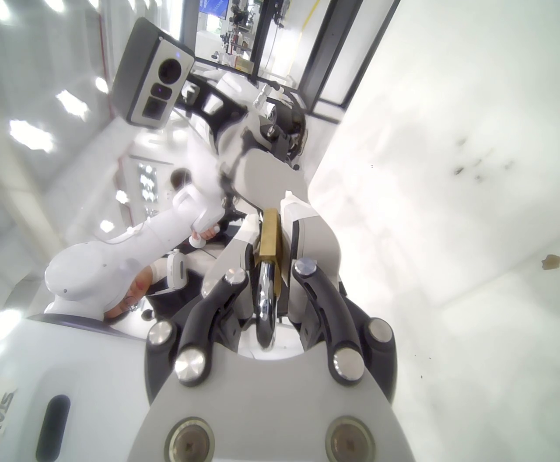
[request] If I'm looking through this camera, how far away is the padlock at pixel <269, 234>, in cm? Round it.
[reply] I'd say 10 centimetres.
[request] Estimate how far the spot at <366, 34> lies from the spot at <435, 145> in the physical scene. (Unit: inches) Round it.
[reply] Close to 52 inches.
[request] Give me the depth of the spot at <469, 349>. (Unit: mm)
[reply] Estimated at 193 millimetres.
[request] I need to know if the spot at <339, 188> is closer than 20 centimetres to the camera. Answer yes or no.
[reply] no
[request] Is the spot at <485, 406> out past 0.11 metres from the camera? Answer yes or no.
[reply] yes
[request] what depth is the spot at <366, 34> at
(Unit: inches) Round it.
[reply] Approximately 43 inches.
